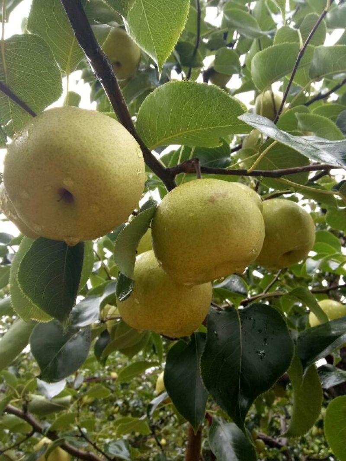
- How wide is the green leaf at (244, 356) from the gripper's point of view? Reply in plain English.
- 6 centimetres, roughly.
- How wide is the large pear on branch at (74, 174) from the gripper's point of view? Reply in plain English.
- 8 centimetres, roughly.
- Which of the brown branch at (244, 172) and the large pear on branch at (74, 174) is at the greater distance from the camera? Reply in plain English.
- The more distant is the brown branch.
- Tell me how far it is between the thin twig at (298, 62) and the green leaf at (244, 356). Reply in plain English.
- Around 28 centimetres.
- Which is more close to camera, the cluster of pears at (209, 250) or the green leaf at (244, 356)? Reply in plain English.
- The cluster of pears.
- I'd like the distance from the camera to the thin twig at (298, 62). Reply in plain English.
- About 56 centimetres from the camera.
